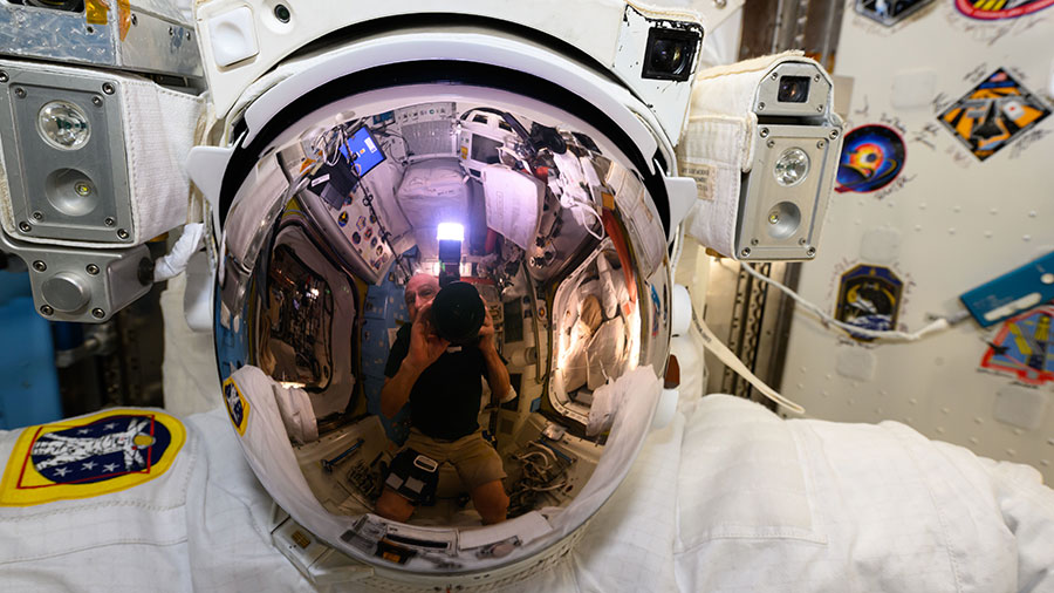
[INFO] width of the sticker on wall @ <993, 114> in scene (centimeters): 8.5
